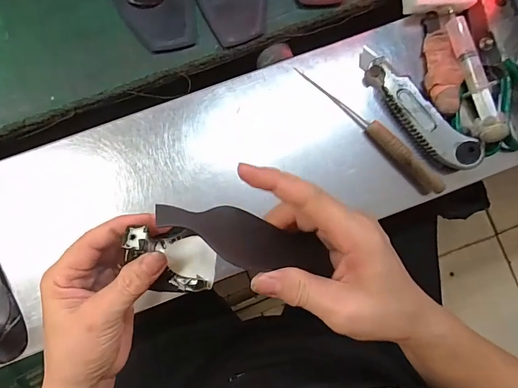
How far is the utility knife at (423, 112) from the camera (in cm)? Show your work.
Edges: (359, 55), (480, 163)
Physical size across the view ≈ 17.0 cm
Size in pixels = √((480 − 359)² + (163 − 55)²) = 162 px
Focal length ≈ 380 px
Depth = focal length × physical size ÷ size in pixels = 380 × 17.0 ÷ 162 = 39.9 cm
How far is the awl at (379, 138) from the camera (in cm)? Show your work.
Edges: (294, 67), (430, 193)
Physical size across the view ≈ 19.5 cm
Size in pixels = √((430 − 294)² + (193 − 67)²) = 185 px
Depth = focal length × physical size ÷ size in pixels = 380 × 19.5 ÷ 185 = 40.1 cm
